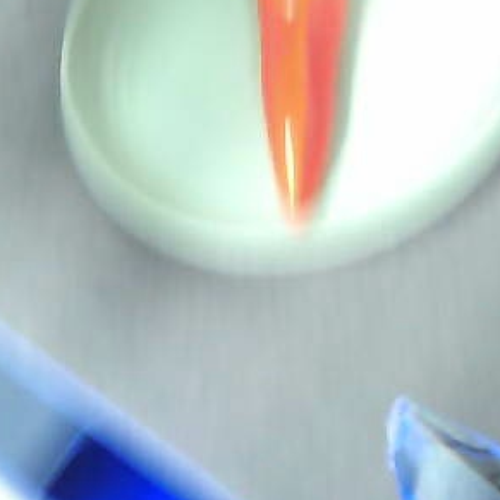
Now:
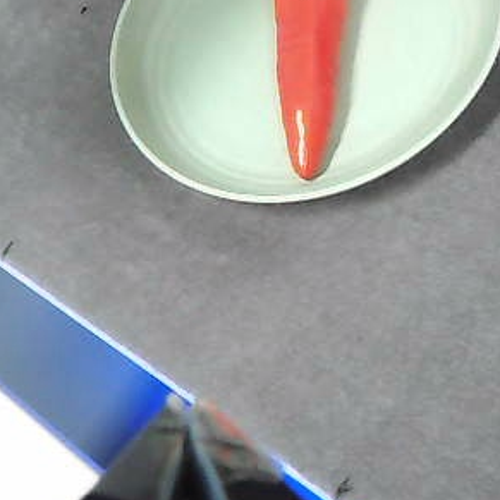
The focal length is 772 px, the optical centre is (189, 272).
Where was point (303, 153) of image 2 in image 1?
[293, 178]
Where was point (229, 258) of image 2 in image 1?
[206, 305]
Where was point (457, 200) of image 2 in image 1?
[476, 242]
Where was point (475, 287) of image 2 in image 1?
[496, 352]
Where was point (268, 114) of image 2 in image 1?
[251, 128]
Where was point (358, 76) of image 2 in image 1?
[357, 84]
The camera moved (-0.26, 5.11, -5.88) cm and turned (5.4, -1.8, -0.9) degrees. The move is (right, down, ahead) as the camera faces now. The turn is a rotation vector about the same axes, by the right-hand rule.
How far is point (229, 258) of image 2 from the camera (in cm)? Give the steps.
Match in image 1: (206, 305)
Lens distortion: small
Corrected for the turn = (206, 305) rotated by (-5.4, 1.8, 0.9) degrees = (229, 379)
Parallax in y = 379 − 258 = 121 px
Pixels from centre = 379 − 272 = 107 px
Depth = (focal length × move down − pixels from centre × move ahead) ÷ parallax = (772 × 5.11 − 107 × (-5.88)) ÷ 121 = (3944.92 − (-629.16)) ÷ 121 = 4574.08 ÷ 121 = 37.8 cm
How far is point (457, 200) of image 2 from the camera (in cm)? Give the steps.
Match in image 1: (476, 242)
Lens distortion: small
Corrected for the turn = (476, 242) rotated by (-5.4, 1.8, 0.9) degrees = (504, 320)
Parallax in y = 320 − 200 = 120 px
Pixels from centre = 320 − 272 = 48 px
Depth = (focal length × move down − pixels from centre × move ahead) ÷ parallax = (772 × 5.11 − 48 × (-5.88)) ÷ 120 = (3944.92 − (-282.24)) ÷ 120 = 4227.16 ÷ 120 = 35.2 cm
